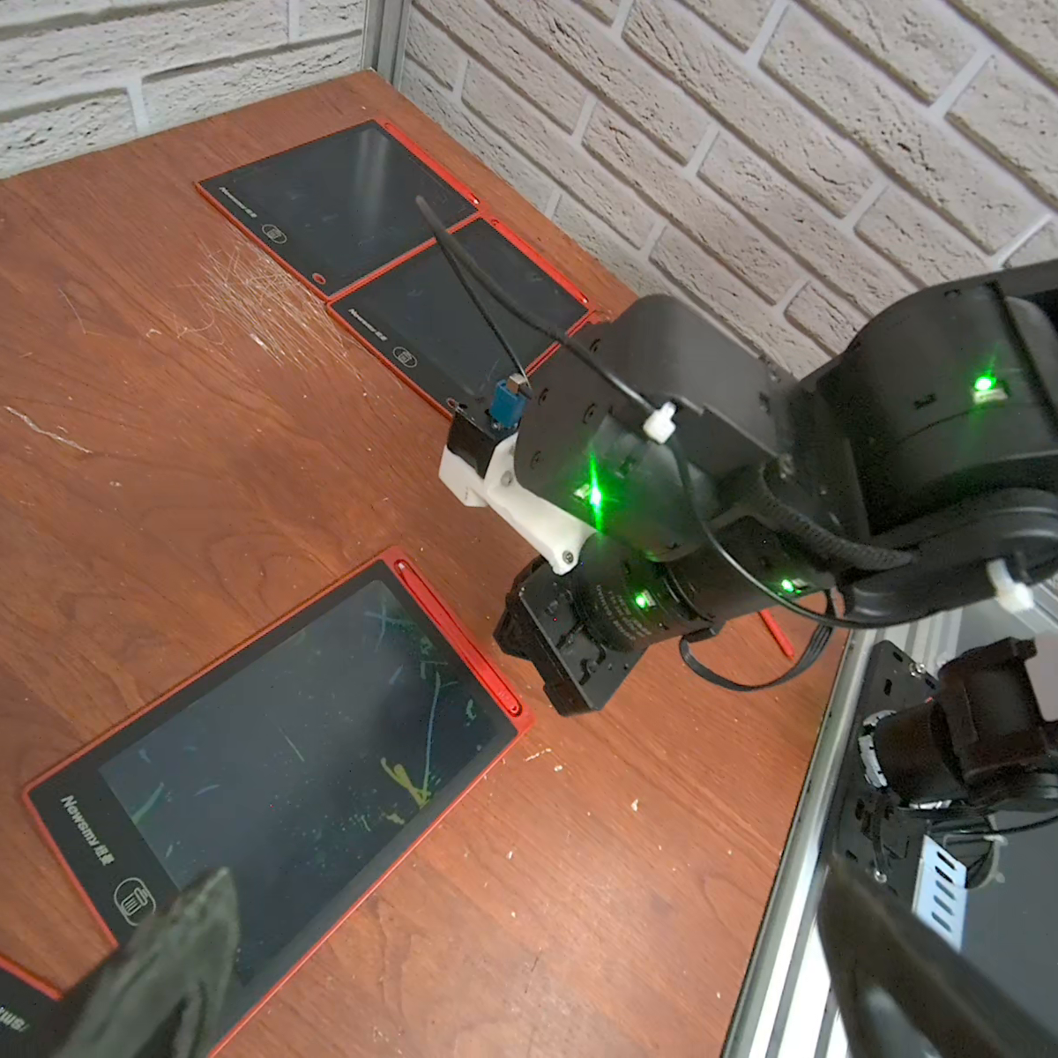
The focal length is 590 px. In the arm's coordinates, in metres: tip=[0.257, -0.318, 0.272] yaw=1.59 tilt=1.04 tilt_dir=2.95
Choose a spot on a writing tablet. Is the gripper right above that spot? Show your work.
Writing tablet: at (291, 769)
Going straight down, the gripper lands at: (371, 913)
Error right in the image: about -0.050 m
Error up in the image: about 0.063 m
Image right, in the arm's axes = (cos(yaw), sin(yaw)) = (cos(1.59), sin(1.59)) = (-0.019, 1.000)
Image up, in the arm's axes = (-sin(yaw), cos(yaw)) = (-1.000, -0.019)
Move = error right * image right + error up * image up = -0.050 * (-0.019, 1.000) + 0.063 * (-1.000, -0.019) = (-0.062, -0.051) m
New position = tip + move = (0.257, -0.318) + (-0.062, -0.051) = (0.195, -0.369) m
Distance to move = sqrt((-0.062)^2 + (-0.051)^2) = 0.080 m
Lined up (within 0.02 m)? 0.080 >= 0.02, so no
